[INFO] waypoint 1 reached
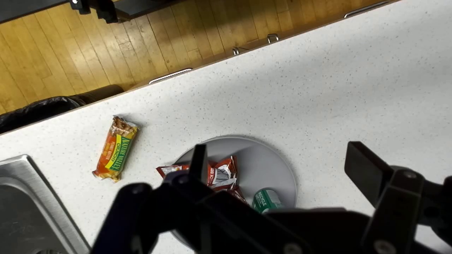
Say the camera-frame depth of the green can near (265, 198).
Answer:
I'd estimate 47.7 centimeters.
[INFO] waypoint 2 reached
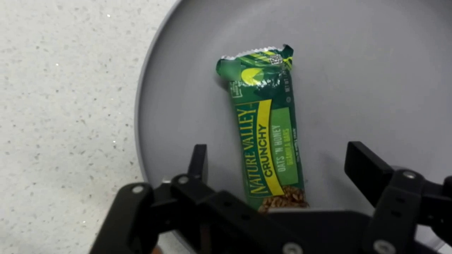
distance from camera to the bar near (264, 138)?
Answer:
Approximately 17.9 centimeters.
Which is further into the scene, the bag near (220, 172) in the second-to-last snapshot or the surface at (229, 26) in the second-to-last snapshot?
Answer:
The surface at (229, 26) in the second-to-last snapshot, it's more distant.
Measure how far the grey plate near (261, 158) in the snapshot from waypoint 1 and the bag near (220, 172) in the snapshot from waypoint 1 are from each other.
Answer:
The distance is about 8.4 centimeters.
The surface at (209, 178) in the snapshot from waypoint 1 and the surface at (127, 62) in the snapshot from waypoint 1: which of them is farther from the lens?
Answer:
The surface at (127, 62) in the snapshot from waypoint 1 is more distant.
